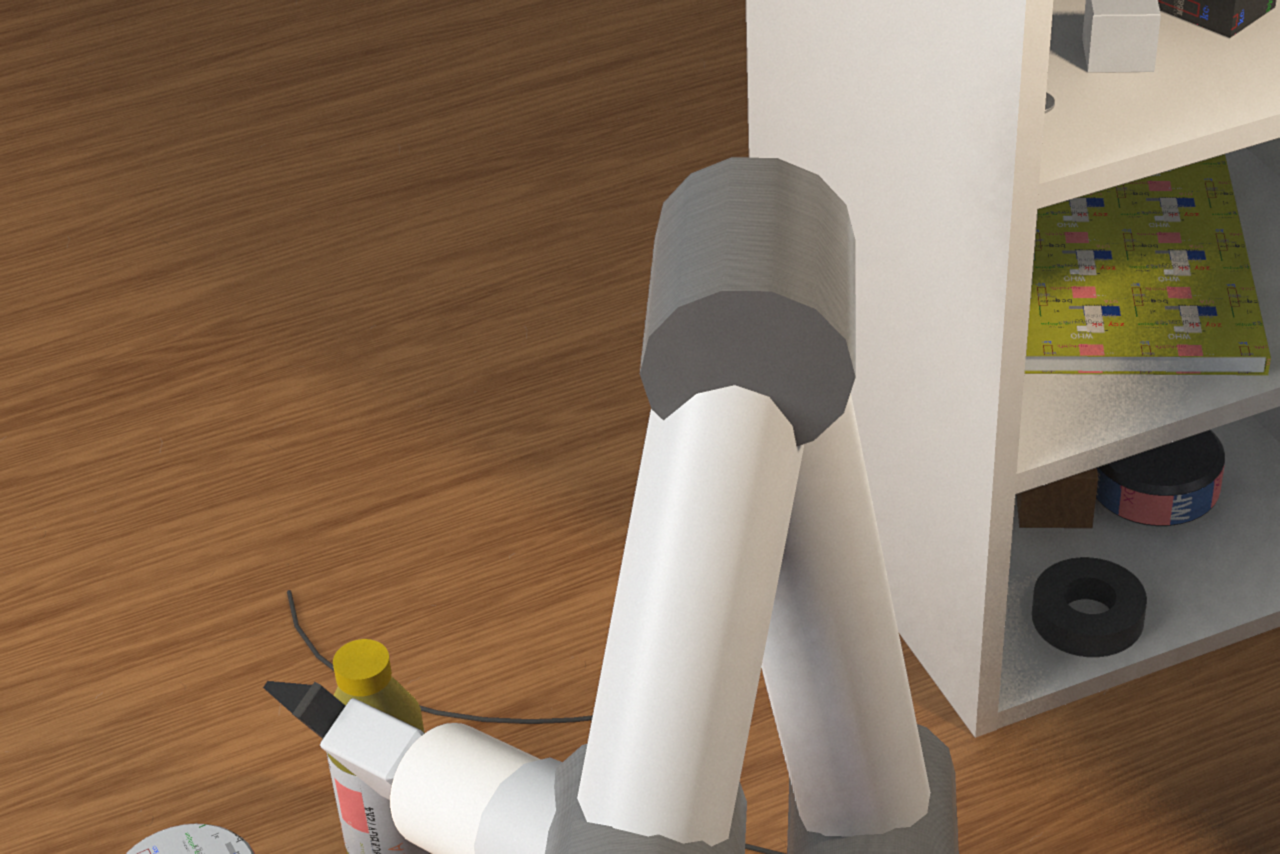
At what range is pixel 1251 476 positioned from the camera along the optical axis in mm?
1519

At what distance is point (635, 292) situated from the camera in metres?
1.730

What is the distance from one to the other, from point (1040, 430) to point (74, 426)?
2.376 feet

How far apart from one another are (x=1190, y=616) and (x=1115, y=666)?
6.6 centimetres

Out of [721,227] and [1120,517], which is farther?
[1120,517]

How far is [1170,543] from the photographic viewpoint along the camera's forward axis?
1.474 meters

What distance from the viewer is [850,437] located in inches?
38.64

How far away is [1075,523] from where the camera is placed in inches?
58.47

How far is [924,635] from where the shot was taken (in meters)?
1.405

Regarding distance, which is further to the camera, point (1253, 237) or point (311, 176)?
point (311, 176)

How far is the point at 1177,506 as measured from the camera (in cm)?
147.0

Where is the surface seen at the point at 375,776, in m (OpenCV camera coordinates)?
(-0.121, 0.160, 1.053)

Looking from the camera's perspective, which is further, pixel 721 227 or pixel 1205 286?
pixel 1205 286

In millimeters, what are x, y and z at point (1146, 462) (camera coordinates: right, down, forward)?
(326, 23, 1482)

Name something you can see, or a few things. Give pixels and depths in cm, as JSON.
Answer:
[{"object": "book", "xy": [1146, 281], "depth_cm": 135.2}]

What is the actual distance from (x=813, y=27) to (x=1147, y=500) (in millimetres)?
395

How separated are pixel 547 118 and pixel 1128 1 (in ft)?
2.640

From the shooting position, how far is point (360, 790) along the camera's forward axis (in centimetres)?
125.7
